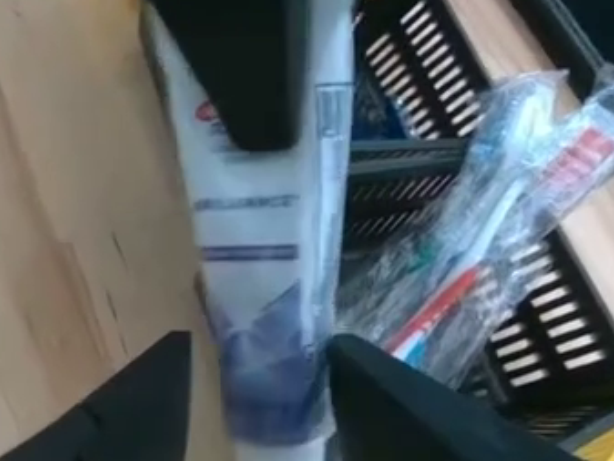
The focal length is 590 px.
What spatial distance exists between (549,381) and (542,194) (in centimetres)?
8.7

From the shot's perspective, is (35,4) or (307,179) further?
(35,4)

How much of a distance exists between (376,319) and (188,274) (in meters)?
0.070

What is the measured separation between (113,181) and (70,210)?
0.022m

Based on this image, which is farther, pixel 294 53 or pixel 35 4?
pixel 35 4

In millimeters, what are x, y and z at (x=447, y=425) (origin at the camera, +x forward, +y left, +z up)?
(72, -16, -23)

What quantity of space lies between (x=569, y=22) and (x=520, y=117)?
263mm

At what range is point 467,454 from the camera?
2.56 inches

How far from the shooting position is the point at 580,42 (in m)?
0.447

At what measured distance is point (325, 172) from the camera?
0.326 ft

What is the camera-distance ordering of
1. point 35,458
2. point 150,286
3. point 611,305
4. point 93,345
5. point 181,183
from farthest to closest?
point 611,305 > point 181,183 > point 150,286 > point 93,345 > point 35,458

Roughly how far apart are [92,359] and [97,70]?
0.408 feet

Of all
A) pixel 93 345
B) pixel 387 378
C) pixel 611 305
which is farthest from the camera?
pixel 611 305

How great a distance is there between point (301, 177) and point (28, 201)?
0.140 meters

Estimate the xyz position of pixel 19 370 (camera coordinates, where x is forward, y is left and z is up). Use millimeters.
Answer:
(170, 89, -43)

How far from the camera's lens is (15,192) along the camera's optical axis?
19.7 cm

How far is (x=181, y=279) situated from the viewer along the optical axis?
0.215 meters

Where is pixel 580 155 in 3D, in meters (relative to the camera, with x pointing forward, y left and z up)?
(0.217, -0.091, 0.025)

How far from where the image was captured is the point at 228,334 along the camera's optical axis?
0.099 m

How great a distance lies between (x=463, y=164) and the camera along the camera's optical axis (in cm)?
24.0

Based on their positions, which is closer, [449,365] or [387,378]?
[387,378]

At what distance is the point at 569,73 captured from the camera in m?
0.450

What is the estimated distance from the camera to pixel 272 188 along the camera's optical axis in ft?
0.315
